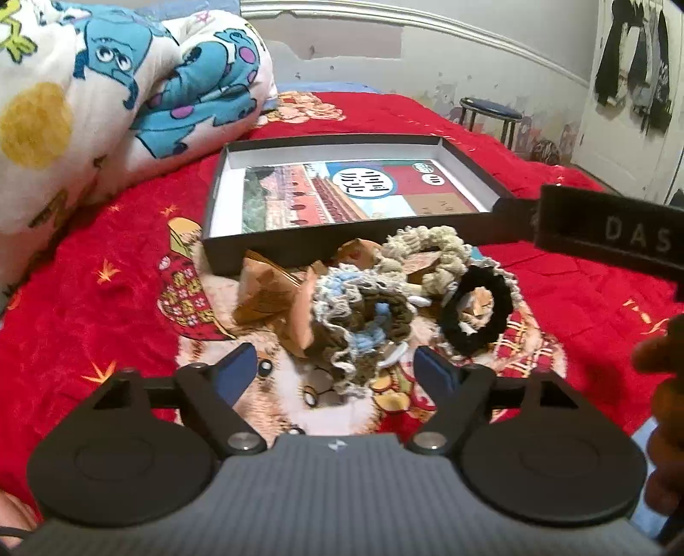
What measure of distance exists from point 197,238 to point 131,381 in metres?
0.240

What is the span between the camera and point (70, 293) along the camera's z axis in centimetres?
20.2

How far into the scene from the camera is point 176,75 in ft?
1.229

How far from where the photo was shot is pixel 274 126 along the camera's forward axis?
55.8cm

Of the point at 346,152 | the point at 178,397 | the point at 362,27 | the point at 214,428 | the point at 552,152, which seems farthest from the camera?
the point at 552,152

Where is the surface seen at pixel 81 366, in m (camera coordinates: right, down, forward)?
(-0.171, 0.064, 0.154)

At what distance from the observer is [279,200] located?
34.4 cm

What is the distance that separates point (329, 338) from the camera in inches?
7.06

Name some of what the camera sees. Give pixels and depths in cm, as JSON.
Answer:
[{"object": "shallow black box", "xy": [273, 250], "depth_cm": 25.6}, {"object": "bundled cartoon-print duvet", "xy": [106, 94], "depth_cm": 24.5}]

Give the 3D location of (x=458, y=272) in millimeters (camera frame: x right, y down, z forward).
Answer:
(84, 1, 212)

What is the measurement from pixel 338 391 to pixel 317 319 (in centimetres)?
4.5

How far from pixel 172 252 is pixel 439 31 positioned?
1629 millimetres

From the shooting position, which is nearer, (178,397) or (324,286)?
(178,397)

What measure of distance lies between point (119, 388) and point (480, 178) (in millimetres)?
421

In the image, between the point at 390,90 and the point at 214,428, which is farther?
the point at 390,90

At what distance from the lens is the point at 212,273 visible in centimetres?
25.9

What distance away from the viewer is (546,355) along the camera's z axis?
0.659ft

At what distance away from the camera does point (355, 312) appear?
192 millimetres
